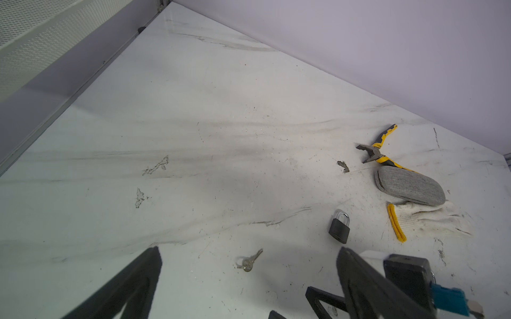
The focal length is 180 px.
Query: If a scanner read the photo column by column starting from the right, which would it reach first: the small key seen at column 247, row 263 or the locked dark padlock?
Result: The locked dark padlock
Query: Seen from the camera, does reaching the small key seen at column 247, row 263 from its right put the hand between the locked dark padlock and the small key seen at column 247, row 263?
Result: Yes
